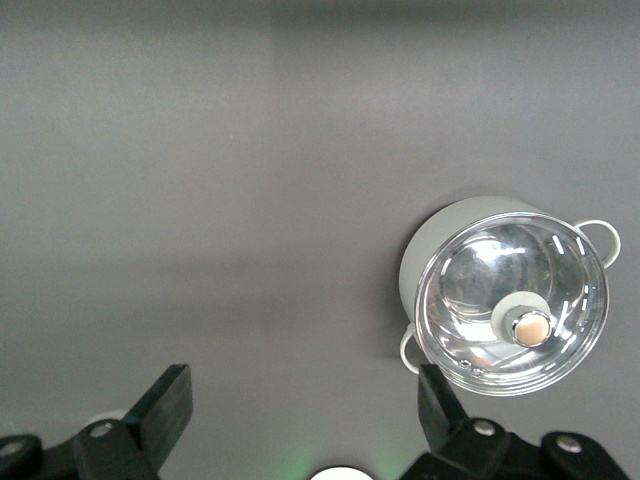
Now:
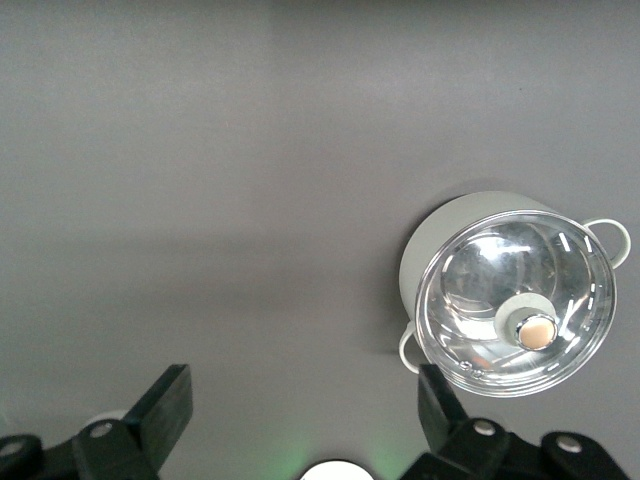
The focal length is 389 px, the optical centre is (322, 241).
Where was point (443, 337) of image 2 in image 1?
[443, 339]
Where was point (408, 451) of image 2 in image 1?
[409, 453]
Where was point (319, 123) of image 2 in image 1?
[319, 134]
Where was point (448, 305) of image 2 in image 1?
[447, 308]
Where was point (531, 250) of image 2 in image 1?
[525, 251]
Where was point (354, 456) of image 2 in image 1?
[357, 461]
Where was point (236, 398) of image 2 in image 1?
[241, 404]
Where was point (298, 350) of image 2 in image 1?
[301, 355]
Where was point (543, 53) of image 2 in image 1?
[531, 65]
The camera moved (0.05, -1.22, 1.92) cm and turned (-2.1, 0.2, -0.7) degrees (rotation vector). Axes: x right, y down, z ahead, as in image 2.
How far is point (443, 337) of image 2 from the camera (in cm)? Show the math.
Same point in image 1: (443, 339)
Lens distortion: small
Without the rotation = (443, 339) rotated by (2.1, -0.2, 0.7) degrees = (439, 325)
Parallax in y = 325 − 337 = -12 px
Pixels from centre = 325 − 241 = 84 px
Depth = (focal length × move down − pixels from centre × move ahead) ÷ parallax = (389 × (-1.22) − 84 × 1.92) ÷ (-12) = (-474.58 − 161.28) ÷ (-12) = -635.86 ÷ (-12) = 53.0 cm
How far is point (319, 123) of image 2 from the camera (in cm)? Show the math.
Same point in image 1: (319, 134)
Lens distortion: small
Without the rotation = (319, 134) rotated by (2.1, -0.2, 0.7) degrees = (319, 118)
Parallax in y = 118 − 123 = -5 px, too small to triangulate
Depth by eye ≈ 53.3 cm
